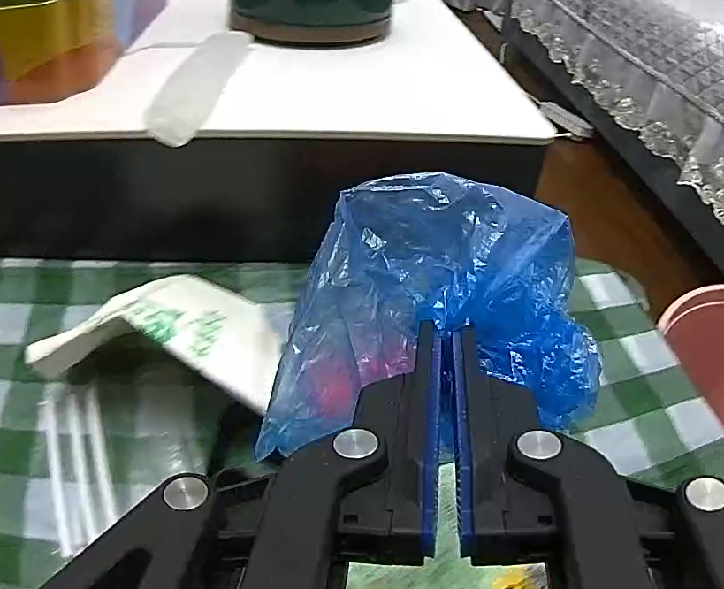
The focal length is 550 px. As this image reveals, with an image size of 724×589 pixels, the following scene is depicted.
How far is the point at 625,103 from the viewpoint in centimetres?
96.7

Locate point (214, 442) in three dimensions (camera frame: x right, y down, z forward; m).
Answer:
(-0.075, 0.075, 0.259)

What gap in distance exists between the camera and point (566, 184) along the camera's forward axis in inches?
41.17

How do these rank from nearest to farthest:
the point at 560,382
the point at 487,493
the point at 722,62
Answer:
the point at 487,493 < the point at 560,382 < the point at 722,62

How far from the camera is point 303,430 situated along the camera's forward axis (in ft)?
0.426

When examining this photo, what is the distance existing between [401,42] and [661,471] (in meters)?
0.367

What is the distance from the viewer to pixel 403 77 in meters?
0.352

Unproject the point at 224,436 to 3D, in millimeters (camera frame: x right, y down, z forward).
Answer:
(-70, 72, 262)

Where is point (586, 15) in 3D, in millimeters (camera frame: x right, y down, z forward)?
(518, -647, 1074)

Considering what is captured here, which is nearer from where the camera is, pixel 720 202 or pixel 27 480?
pixel 27 480

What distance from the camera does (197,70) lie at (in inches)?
12.51

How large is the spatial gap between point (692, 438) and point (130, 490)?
0.297 m

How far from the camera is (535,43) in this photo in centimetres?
138.3

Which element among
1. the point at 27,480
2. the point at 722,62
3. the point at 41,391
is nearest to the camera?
the point at 27,480

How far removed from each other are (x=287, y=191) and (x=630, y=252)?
2.552ft

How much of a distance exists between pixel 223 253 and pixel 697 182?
77.5cm

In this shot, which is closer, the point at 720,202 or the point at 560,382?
the point at 560,382

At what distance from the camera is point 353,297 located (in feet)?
0.434

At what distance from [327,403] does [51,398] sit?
216 mm

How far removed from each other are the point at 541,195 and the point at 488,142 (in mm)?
766

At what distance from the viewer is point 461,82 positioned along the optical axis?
353mm

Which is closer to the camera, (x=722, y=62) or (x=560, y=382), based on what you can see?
(x=560, y=382)

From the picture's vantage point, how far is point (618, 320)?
0.333 m
